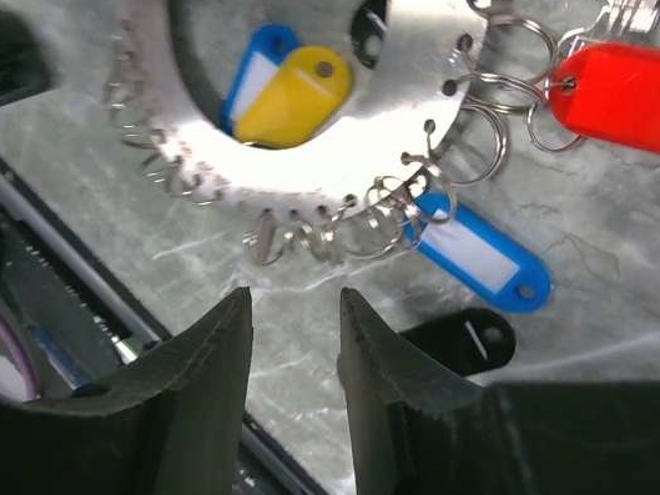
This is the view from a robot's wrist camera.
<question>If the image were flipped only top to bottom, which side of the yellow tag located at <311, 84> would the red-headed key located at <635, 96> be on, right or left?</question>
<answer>right</answer>
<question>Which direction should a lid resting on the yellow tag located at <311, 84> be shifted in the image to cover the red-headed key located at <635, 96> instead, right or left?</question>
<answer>right</answer>
